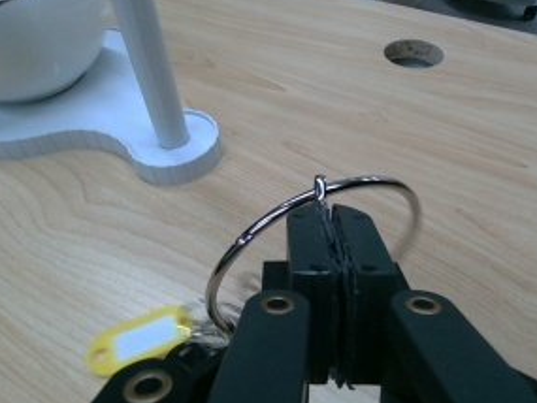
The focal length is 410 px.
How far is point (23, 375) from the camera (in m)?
0.18
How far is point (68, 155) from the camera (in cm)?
27.4
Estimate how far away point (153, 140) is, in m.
0.26
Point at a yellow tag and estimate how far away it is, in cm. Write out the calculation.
Position in the image: (142, 339)
Edge pixels: (86, 362), (193, 320)
Span in pixels = √((193 − 86)² + (362 − 320)²) = 115 px
Actual span ≈ 4.9 cm
Distance = focal length × actual span / span in pixels = 410 × 4.9 / 115 = 17.5 cm
